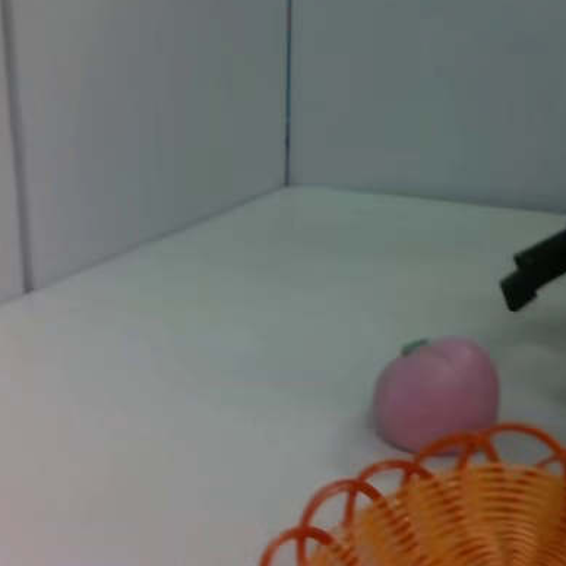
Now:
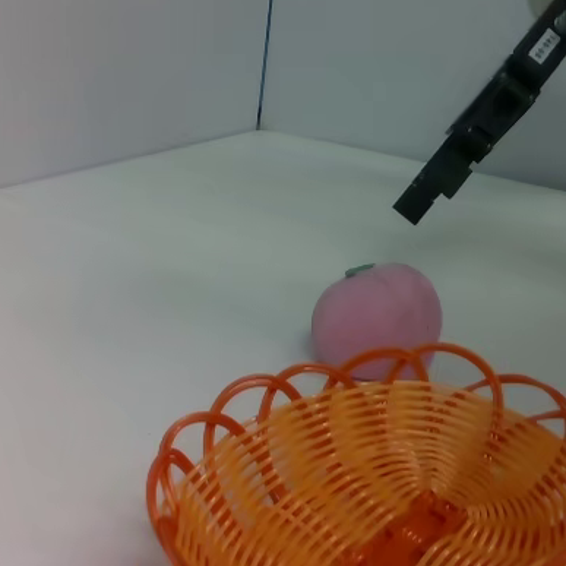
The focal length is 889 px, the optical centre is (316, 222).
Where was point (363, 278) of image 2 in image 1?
[421, 355]
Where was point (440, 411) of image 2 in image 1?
[514, 491]
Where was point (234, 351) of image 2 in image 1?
[302, 436]
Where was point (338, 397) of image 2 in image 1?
[415, 489]
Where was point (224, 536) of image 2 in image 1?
out of view
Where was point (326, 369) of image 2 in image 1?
[401, 463]
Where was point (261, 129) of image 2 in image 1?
[290, 184]
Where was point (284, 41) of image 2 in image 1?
[304, 96]
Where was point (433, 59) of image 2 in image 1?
[452, 99]
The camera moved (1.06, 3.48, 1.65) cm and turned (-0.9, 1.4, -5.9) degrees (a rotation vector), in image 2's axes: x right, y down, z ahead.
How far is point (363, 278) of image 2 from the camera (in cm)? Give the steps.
In image 1: (421, 355)
Lens distortion: small
With the camera's turn undone = (421, 355) rotated by (0.9, -1.4, 5.9) degrees = (385, 349)
Parallax in y = 349 - 278 = 71 px
Pixels from centre = 349 - 222 = 127 px
Depth = (focal length * move down - pixels from centre * move ahead) / parallax = (889 * 3.48 - 127 * 1.65) / 71 = (3093.72 - 209.55) / 71 = 2884.17 / 71 = 40.6 cm
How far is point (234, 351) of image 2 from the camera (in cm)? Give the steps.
In image 1: (302, 436)
Lens distortion: small
With the camera's turn undone = (302, 436) rotated by (0.9, -1.4, 5.9) degrees = (259, 418)
Parallax in y = 418 - 351 = 67 px
Pixels from centre = 418 - 222 = 196 px
Depth = (focal length * move down - pixels from centre * move ahead) / parallax = (889 * 3.48 - 196 * 1.65) / 67 = (3093.72 - 323.4) / 67 = 2770.32 / 67 = 41.3 cm
